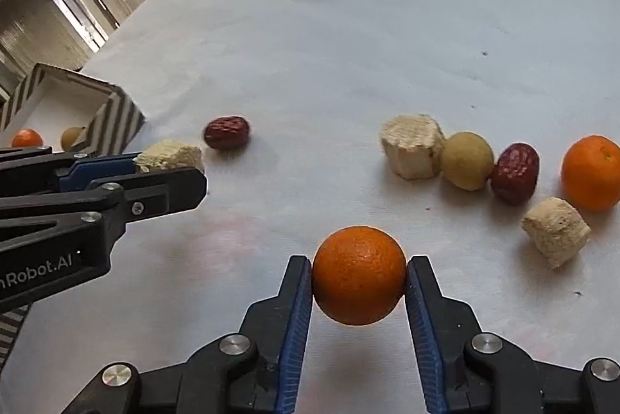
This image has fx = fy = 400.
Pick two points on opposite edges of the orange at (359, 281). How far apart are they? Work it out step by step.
Physical size ~ 3.2 cm
Edges: (359, 225), (359, 326)
Size in the image = 326 - 225 = 101 px
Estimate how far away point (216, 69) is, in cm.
26.9
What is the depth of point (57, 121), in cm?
30.3
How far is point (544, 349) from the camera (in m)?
0.129
